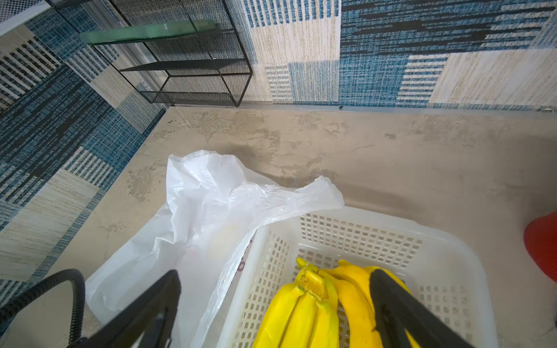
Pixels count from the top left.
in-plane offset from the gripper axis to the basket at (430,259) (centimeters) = right 21, down 13
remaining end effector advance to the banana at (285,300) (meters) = 0.10
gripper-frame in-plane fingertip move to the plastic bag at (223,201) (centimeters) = left 10, down 13
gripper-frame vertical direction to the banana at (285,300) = down
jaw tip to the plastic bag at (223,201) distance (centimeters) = 30
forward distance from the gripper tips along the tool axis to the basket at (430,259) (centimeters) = 13
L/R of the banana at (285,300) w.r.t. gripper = right
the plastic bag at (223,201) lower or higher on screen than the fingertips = higher
